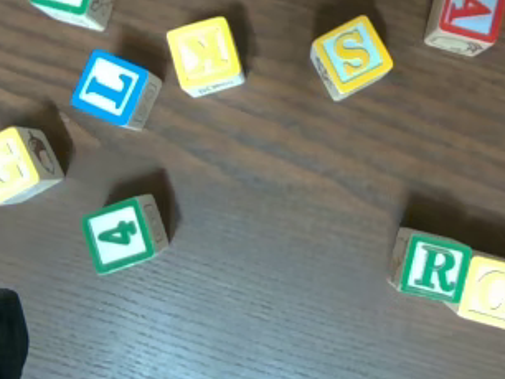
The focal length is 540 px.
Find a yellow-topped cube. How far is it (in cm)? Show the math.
Position in the image: (352, 60)
Opposite edges: (336, 30), (365, 86)
Span in pixels = √((365 - 336)² + (86 - 30)²) = 63 px
True span ≈ 3.0 cm
Distance = focal length × true span / span in pixels = 540 × 3.0 / 63 = 25.7 cm
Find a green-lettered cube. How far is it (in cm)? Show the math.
Position in the image: (124, 229)
Opposite edges: (89, 246), (163, 221)
Span in pixels = √((163 - 89)² + (246 - 221)²) = 78 px
True span ≈ 3.6 cm
Distance = focal length × true span / span in pixels = 540 × 3.6 / 78 = 24.9 cm
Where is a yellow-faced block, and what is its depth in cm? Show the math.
Position in the image: (499, 279)
Opposite edges: (487, 323), (504, 261)
Span in pixels = √((504 - 487)² + (323 - 261)²) = 64 px
True span ≈ 3.0 cm
Distance = focal length × true span / span in pixels = 540 × 3.0 / 64 = 25.3 cm
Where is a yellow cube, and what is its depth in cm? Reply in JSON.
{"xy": [14, 170], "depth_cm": 25.6}
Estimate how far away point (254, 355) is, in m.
0.279
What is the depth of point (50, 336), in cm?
28.1
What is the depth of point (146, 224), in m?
0.255
